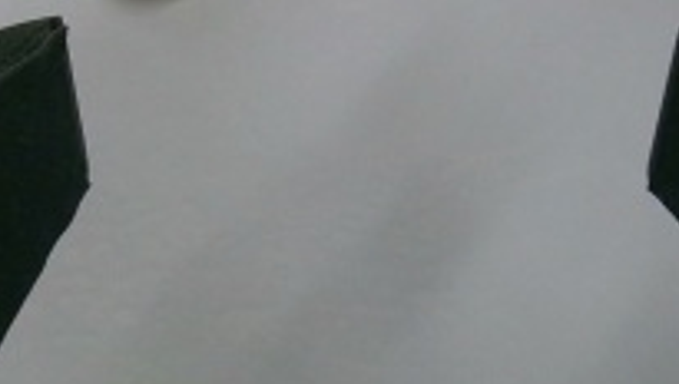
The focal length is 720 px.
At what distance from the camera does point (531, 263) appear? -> About 179 mm
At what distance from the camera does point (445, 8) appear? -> About 203 mm
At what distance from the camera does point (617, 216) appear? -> About 182 mm
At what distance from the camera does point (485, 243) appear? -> About 181 mm
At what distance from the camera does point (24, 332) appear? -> About 177 mm
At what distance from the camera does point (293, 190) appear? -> About 187 mm
